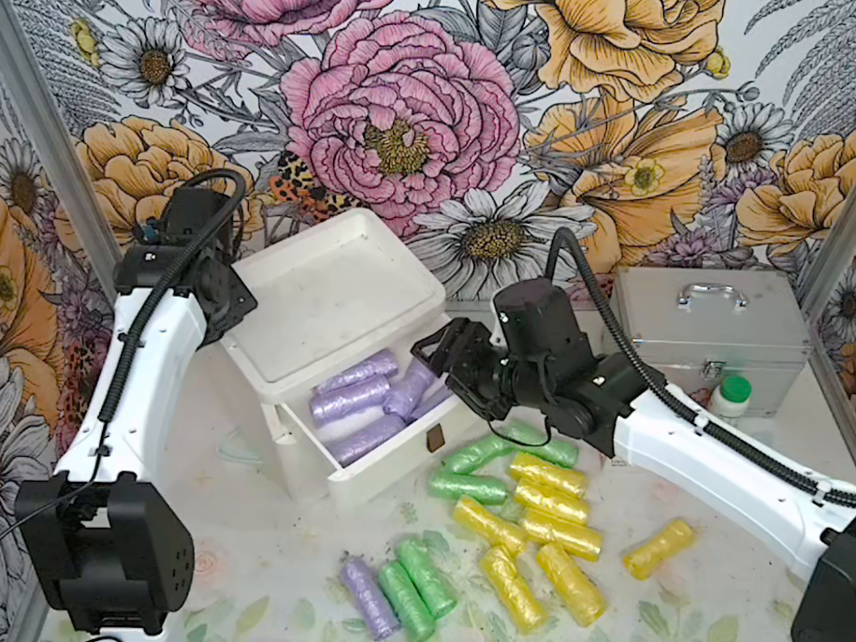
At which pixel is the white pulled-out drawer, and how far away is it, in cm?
(288, 415), 81.6 cm
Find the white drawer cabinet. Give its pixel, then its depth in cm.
(309, 290), 93.3 cm
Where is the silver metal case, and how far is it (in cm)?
(681, 319), 101.4 cm
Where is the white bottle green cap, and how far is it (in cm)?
(731, 399), 100.0 cm
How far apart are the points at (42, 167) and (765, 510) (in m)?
1.02
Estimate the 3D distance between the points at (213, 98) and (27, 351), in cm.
43.0
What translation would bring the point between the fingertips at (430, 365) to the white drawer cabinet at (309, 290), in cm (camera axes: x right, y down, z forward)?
-16.1, -9.9, 10.6
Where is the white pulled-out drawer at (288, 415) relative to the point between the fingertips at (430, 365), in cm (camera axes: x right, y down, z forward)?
-16.3, 5.8, -1.1
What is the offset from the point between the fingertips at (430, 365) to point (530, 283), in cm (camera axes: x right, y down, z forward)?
9.6, -7.5, -16.5
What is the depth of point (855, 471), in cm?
103.8
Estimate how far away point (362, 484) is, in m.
0.77
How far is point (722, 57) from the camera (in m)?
0.95
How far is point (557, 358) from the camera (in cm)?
63.2
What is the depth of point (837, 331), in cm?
120.8
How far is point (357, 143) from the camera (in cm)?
103.8
